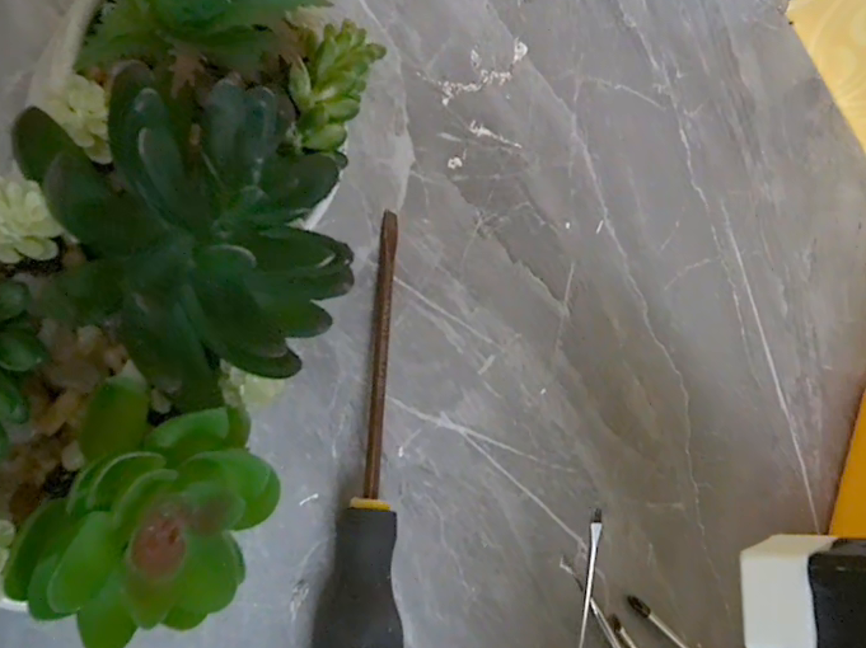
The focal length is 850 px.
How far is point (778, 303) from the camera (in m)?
0.519
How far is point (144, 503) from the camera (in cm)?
17.8
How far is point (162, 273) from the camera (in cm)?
17.6
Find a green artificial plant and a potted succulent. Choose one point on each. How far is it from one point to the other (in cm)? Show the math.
Green artificial plant: at (131, 559), depth ≈ 17.7 cm
Potted succulent: at (64, 374), depth ≈ 18.8 cm
Offset in the image plane ≈ 4.0 cm
Depth offset = 18.8 - 17.7 = 1.1 cm
Straight-line distance = √(offset in the image plane² + depth offset²) = √(4.0² + 1.1²) = 4.1 cm
